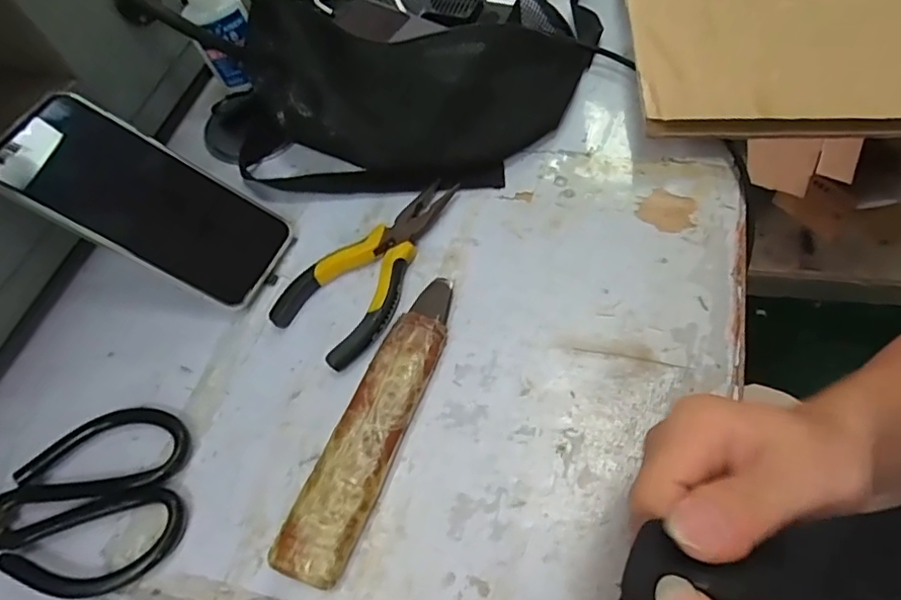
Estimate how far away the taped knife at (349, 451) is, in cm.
34.1
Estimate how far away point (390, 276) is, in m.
0.386
